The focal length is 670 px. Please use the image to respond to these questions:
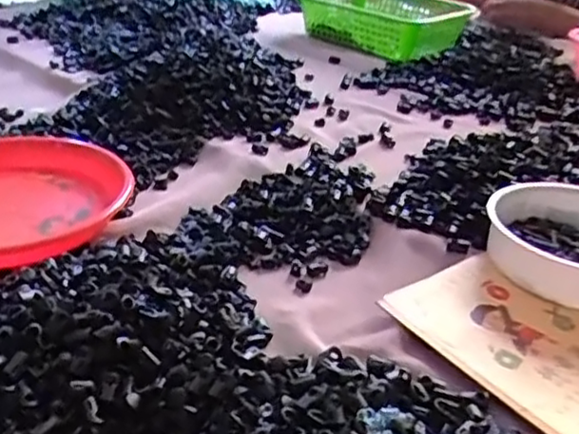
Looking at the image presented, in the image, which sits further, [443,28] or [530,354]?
[443,28]

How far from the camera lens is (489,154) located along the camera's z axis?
0.740 m

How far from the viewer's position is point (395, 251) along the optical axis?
63.9cm

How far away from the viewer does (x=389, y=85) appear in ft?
3.445

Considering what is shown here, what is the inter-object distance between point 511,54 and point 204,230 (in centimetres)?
69.6

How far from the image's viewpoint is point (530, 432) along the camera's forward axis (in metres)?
0.453

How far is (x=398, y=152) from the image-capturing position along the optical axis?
819mm

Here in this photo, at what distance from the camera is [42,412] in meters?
0.417

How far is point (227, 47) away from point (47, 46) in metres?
0.396

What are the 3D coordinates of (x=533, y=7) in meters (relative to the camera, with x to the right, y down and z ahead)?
(0.501, -0.431, 1.414)

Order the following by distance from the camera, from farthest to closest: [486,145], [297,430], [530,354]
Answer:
1. [486,145]
2. [530,354]
3. [297,430]

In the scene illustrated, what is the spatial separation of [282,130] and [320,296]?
0.327 metres

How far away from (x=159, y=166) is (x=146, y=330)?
35.4 cm

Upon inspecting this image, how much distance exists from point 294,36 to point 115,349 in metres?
0.896

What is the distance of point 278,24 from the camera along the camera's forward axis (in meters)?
1.314

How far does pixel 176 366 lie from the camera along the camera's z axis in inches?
17.71

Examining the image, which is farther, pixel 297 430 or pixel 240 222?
pixel 240 222

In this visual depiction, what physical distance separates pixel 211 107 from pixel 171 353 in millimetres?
465

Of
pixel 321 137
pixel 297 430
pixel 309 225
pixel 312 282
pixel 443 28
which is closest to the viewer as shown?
pixel 297 430

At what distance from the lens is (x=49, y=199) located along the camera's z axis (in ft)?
2.262

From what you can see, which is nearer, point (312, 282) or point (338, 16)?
point (312, 282)

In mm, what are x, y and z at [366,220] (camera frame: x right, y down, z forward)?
(76, 4, 672)

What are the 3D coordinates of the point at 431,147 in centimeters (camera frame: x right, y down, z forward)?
(17.1, -8.4, 82.5)
